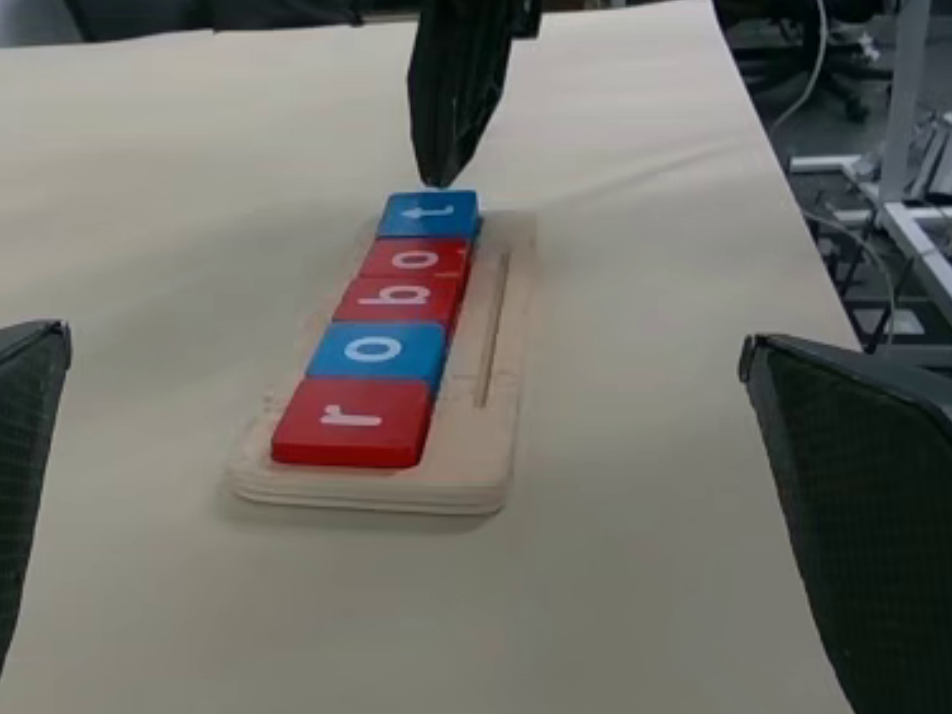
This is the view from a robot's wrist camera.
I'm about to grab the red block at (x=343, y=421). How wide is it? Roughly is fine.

32 millimeters

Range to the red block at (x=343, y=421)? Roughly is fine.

218 millimeters

